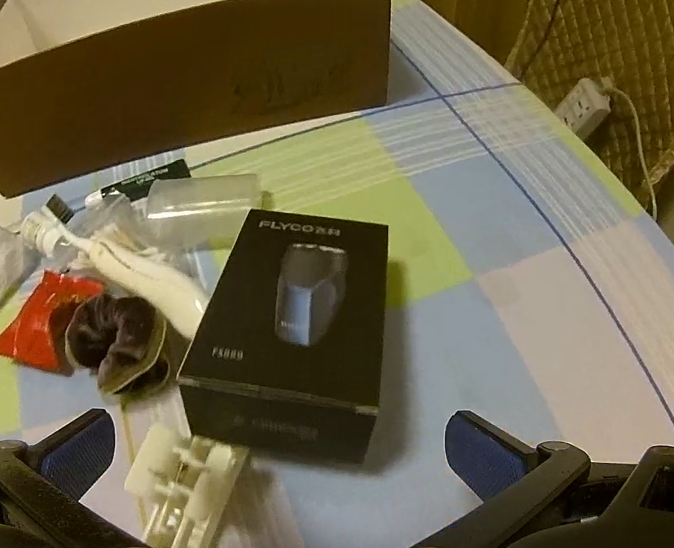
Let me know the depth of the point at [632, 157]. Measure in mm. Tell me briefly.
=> I'd estimate 745 millimeters.
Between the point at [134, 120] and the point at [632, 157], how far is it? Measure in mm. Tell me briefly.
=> Best guess: 778 millimeters.
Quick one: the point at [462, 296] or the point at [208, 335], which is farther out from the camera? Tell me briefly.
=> The point at [462, 296] is further.
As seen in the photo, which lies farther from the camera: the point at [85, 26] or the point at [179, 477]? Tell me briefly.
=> I think the point at [85, 26].
